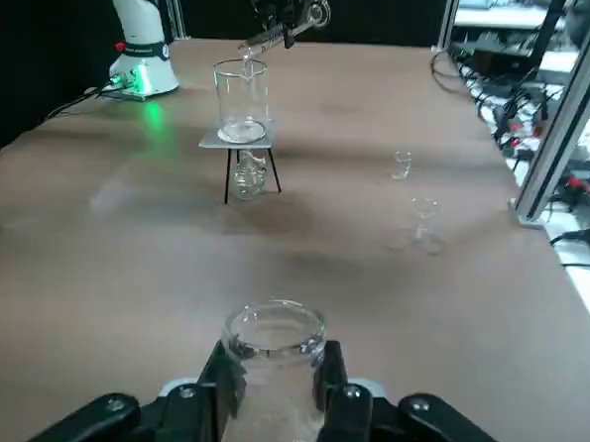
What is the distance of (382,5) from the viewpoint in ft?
5.091

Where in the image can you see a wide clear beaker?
(243, 103)

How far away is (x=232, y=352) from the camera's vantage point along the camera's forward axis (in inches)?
5.30

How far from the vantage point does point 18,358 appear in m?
0.489

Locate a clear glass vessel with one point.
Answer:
(250, 177)

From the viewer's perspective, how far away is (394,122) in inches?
41.06

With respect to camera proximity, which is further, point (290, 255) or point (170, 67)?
point (170, 67)

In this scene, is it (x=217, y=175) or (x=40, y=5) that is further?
(x=40, y=5)

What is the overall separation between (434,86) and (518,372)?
1.040 meters

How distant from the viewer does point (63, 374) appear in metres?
0.472

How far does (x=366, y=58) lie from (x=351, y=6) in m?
0.256

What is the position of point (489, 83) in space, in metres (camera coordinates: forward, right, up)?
(1.234, 0.633, 0.448)

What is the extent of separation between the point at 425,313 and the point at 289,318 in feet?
1.452

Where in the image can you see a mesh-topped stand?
(213, 141)

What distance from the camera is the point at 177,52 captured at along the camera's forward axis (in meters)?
1.580

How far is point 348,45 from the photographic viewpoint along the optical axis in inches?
65.75

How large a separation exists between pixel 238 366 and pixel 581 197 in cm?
80.2

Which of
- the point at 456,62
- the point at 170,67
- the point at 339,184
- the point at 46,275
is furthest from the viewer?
the point at 456,62

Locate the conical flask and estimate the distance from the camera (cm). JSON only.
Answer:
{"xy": [277, 361], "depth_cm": 12.9}

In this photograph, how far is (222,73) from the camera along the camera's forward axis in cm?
61.7

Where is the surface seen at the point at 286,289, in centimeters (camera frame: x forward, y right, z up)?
(57.7, -1.3, -10.4)
